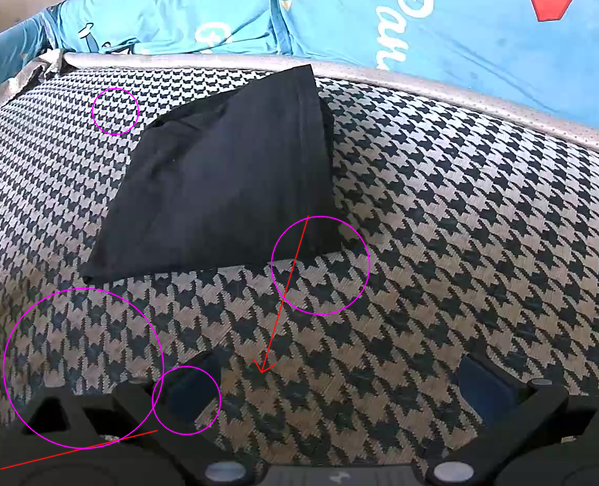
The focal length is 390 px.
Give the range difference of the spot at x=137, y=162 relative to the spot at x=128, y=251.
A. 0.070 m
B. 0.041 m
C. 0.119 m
A.
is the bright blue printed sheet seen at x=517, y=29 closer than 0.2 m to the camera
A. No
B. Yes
A.
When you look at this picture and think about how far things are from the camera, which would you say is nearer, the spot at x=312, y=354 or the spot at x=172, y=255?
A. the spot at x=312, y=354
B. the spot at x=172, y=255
A.
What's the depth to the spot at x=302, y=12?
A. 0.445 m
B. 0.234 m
A.
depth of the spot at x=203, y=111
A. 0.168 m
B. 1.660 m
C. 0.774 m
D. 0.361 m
D.
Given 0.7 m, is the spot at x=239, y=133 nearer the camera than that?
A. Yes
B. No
A.
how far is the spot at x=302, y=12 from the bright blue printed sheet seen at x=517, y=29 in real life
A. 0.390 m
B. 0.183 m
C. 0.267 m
C.
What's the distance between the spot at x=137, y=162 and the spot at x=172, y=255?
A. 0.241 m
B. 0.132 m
B.
